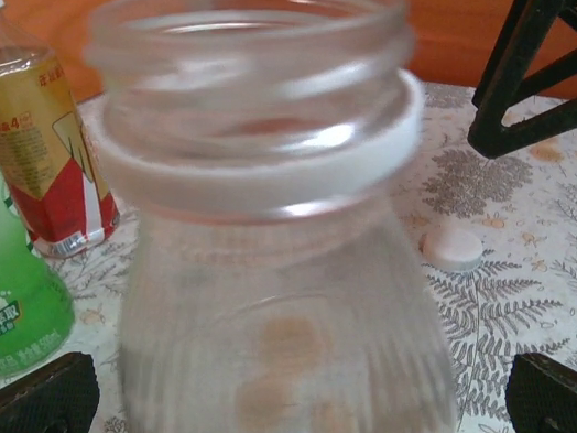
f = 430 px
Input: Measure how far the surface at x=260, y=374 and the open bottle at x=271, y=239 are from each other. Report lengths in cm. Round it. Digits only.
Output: 12
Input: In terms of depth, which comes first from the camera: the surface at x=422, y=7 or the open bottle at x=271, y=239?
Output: open bottle at x=271, y=239
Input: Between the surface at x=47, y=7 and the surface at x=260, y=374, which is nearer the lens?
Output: surface at x=260, y=374
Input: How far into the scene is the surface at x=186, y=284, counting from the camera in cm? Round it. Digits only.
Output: 29
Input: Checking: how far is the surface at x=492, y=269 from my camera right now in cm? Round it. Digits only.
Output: 29
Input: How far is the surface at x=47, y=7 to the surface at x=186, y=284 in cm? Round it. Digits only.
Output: 49
